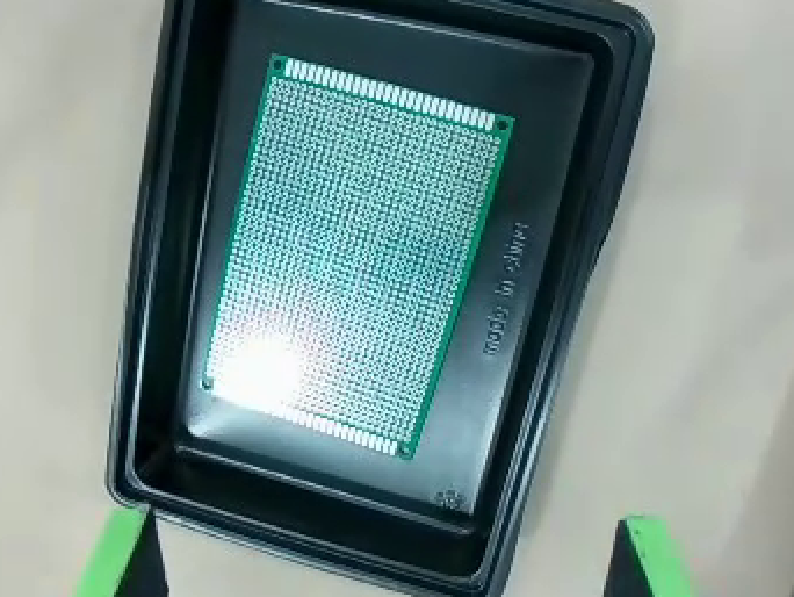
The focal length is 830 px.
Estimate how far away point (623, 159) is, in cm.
21.7
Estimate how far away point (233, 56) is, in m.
0.26
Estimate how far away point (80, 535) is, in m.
0.32
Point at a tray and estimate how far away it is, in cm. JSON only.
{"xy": [398, 486], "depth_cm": 28.4}
